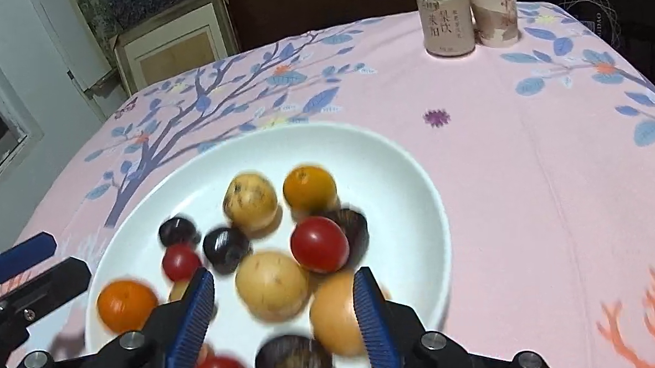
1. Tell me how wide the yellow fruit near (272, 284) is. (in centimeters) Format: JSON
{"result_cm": 4.5}
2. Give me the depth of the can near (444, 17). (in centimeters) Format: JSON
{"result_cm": 31.9}
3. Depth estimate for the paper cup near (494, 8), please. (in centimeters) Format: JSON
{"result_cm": 29.7}
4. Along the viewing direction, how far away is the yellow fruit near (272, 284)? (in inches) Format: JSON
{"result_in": 7.2}
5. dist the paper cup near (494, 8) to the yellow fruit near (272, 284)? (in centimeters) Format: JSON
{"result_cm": 37.7}
